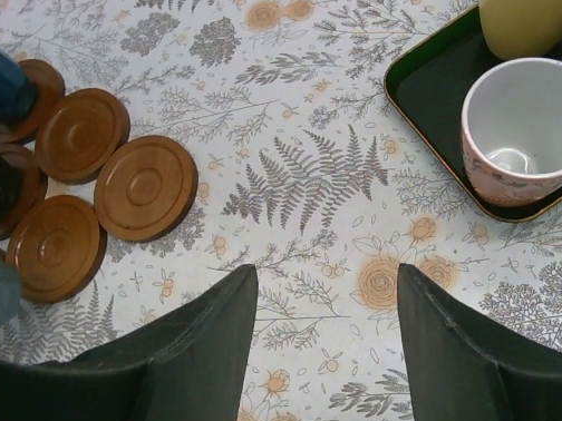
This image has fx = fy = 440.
Robot self-check: advance 0.1 m in gripper direction; still short of the tray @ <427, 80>?
(1) Yes
(2) No
Answer:
1
what is distance of the cup @ <536, 118> to the camera
(1) 0.309 m
(2) 0.657 m
(3) 1.399 m
Answer:
1
Should the jaws be shifted right to match up with the tray?
(1) No
(2) Yes
Answer:
2
The cup @ <536, 118>, left of the hand or right of it?
(1) left
(2) right
Answer:
2
